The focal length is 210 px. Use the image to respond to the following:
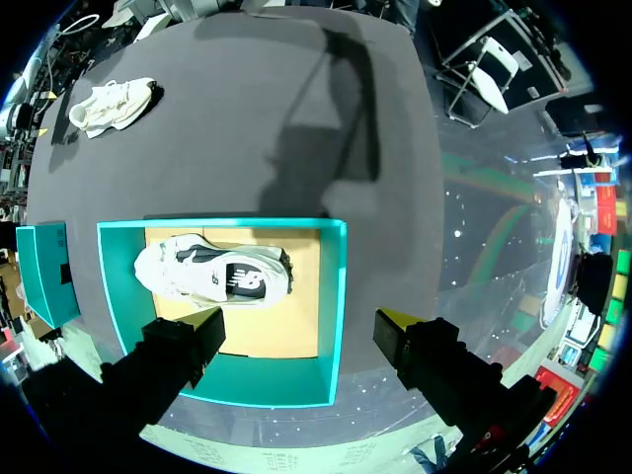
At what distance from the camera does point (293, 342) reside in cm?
38.4

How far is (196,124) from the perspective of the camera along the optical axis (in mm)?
331

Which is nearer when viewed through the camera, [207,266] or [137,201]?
[207,266]

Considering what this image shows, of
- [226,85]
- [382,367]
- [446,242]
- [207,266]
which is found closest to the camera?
[207,266]

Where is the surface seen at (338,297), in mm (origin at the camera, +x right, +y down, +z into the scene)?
(36, 75, 246)

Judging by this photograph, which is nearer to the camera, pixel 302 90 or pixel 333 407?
pixel 302 90

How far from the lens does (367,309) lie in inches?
15.75

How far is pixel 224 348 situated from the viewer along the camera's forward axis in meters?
0.369

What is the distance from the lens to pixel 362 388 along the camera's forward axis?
4.063ft

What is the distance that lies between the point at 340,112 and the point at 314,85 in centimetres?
8.1

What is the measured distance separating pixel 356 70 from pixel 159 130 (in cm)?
45.3

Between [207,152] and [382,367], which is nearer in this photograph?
[207,152]

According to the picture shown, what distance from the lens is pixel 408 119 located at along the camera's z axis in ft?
1.226

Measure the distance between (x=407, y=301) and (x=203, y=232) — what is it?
1.442 ft

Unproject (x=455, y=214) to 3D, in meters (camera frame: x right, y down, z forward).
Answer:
(1.045, -0.152, 1.216)

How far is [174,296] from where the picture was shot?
0.886 ft

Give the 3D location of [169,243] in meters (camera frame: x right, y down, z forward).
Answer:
(-0.230, 0.012, 0.291)

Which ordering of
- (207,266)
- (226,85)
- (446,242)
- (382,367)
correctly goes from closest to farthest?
(207,266) < (226,85) < (382,367) < (446,242)

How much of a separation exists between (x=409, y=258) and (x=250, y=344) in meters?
0.372

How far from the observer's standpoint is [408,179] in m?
0.385

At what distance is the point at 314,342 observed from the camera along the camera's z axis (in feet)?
1.276

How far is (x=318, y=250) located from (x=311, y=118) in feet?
0.817

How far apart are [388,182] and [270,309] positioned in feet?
1.099
